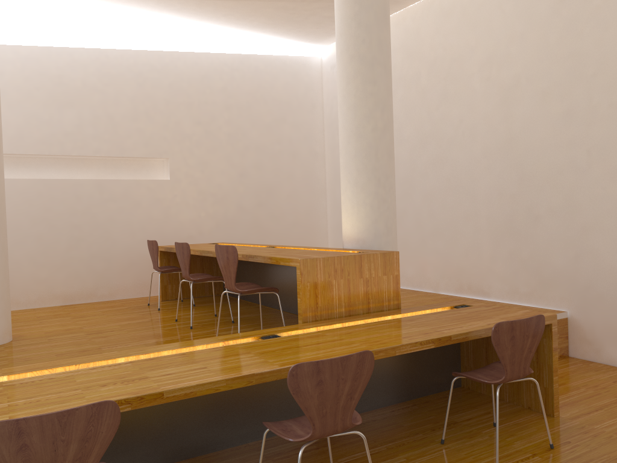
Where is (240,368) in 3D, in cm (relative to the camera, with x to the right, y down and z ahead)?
(-29, 57, 223)

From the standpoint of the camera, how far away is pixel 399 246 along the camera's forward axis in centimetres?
627

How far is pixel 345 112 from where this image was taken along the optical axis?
406cm

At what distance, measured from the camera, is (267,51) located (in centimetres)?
724

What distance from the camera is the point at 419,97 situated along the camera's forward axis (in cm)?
587

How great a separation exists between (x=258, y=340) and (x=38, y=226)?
3955mm

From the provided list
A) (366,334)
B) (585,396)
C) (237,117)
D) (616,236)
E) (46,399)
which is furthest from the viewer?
(237,117)

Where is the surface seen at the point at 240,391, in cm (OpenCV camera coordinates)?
(-37, 87, 291)

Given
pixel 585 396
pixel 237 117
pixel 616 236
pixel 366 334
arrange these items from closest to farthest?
1. pixel 366 334
2. pixel 585 396
3. pixel 616 236
4. pixel 237 117

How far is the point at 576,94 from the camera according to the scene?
4.30 m

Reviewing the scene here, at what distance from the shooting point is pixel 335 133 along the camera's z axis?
24.0 ft

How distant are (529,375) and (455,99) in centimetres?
309

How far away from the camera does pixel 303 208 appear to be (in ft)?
24.2

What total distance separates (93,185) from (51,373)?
4052 millimetres

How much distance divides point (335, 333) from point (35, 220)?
424 cm

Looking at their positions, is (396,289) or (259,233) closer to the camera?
(396,289)

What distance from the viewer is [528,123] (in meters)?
4.69

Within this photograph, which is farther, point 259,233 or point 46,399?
point 259,233

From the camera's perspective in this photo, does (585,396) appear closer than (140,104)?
Yes

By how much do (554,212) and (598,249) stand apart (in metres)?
0.48

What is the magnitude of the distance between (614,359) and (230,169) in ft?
15.4

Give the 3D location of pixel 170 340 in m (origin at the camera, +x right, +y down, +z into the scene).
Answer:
(-1.01, 0.79, 3.89)

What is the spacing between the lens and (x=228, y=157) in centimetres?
682
